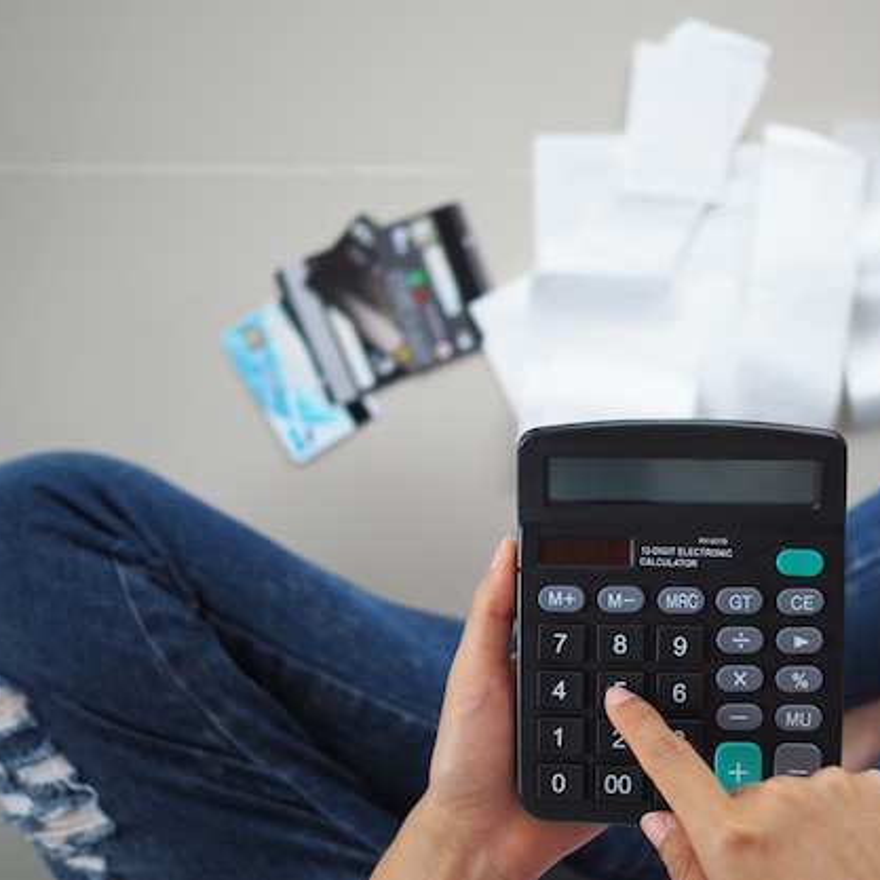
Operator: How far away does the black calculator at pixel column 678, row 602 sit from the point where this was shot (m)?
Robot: Estimated at 0.705 metres.
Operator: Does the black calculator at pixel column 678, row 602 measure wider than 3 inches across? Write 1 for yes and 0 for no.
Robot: 1
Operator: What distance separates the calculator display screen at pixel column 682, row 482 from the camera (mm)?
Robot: It's about 711 millimetres away.
